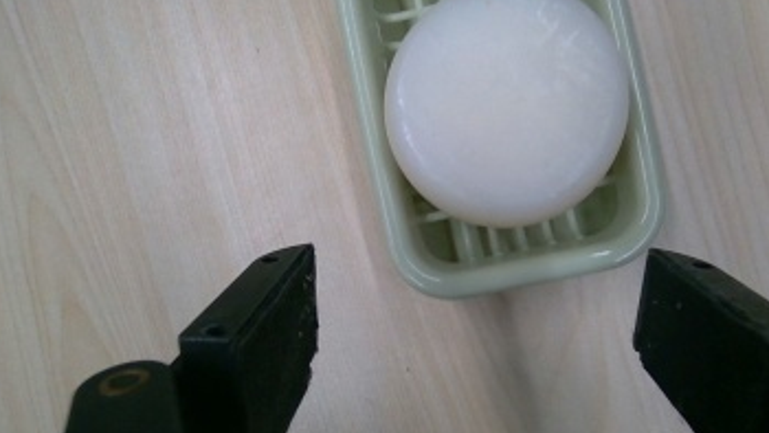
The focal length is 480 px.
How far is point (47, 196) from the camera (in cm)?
18.4
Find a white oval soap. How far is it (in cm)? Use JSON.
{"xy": [506, 86], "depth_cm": 12.2}
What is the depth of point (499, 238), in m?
0.160
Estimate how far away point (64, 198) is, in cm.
18.4
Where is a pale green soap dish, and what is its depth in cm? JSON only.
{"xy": [460, 260], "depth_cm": 15.9}
